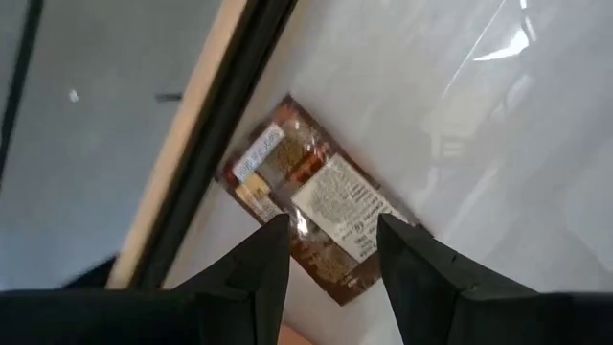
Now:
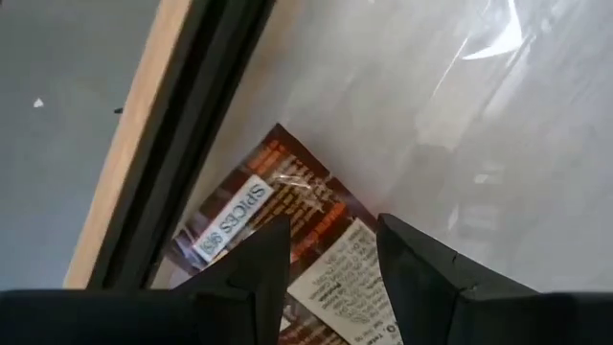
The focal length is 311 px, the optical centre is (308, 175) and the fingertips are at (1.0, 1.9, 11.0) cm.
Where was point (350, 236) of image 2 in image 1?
[331, 164]
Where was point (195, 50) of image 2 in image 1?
[240, 51]
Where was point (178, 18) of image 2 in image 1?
[230, 26]
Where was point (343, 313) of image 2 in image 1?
[326, 216]
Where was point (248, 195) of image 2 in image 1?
[269, 137]
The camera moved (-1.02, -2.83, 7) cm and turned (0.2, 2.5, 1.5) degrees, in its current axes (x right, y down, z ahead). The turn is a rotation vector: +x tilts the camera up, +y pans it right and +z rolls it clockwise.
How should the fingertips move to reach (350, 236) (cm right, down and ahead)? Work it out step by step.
In image 1: (331, 164)
Lens distortion: small
Without the rotation = (331, 164) rotated by (-0.2, -2.5, -1.5) degrees = (317, 165)
Disparity in y = 165 − 236 = -71 px
Pixels from centre = 165 − 175 = -10 px
Depth = (focal length × move down − pixels from centre × move ahead) ÷ disparity = (311 × (-2.83) − (-10) × 7) ÷ (-71) = (-880.13 − (-70)) ÷ (-71) = -810.13 ÷ (-71) = 11.4 cm
Right of the camera = (x − centre x) × depth ÷ focal length = (350 − 308) × 11.4 ÷ 311 = 1.5 cm
Down from the camera = (y − centre y) × depth ÷ focal length = (236 − 175) × 11.4 ÷ 311 = 2.2 cm
From the fingertips = (right, down, depth) − fingertips = (1.5, 2.2, 11.4) − (1.0, 1.9, 11.0) = (0.5, 0.3, 0.4) cm
Is that point where the fingertips would close? yes
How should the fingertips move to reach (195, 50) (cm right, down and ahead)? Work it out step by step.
In image 1: (240, 51)
Lens distortion: small
Without the rotation = (240, 51) rotated by (-0.2, -2.5, -1.5) degrees = (222, 53)
Disparity in x = 222 − 195 = 27 px
Pixels from centre = 222 − 308 = -86 px
Depth = (focal length × move right − pixels from centre × move ahead) ÷ disparity = (311 × (-1.02) − (-86) × 7) ÷ 27 = (-317.22 − (-602)) ÷ 27 = 284.78 ÷ 27 = 10.5 cm
Right of the camera = (x − centre x) × depth ÷ focal length = (195 − 308) × 10.5 ÷ 311 = -3.8 cm
Down from the camera = (y − centre y) × depth ÷ focal length = (50 − 175) × 10.5 ÷ 311 = -4.2 cm
From the fingertips = (right, down, depth) − fingertips = (-3.8, -4.2, 10.5) − (1.0, 1.9, 11.0) = (-4.8, -6.1, -0.5) cm
Is that point where the fingertips would close? no
